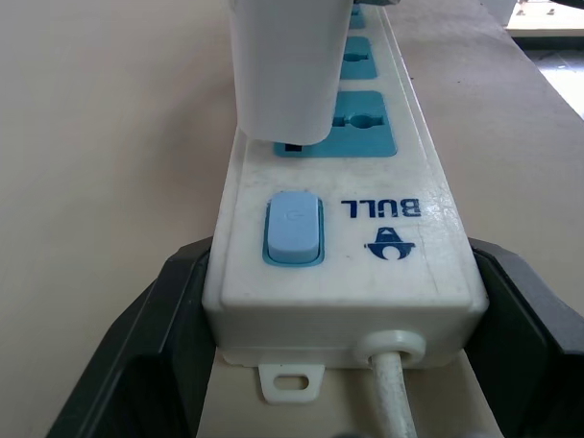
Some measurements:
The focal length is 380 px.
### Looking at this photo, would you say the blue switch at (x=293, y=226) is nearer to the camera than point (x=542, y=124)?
Yep

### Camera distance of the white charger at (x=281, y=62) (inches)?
3.0 in

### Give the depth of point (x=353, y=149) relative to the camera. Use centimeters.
10.3 cm

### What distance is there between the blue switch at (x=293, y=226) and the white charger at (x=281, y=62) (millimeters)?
34 mm

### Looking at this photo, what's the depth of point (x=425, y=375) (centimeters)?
9.4 cm

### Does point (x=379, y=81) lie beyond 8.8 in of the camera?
Nope

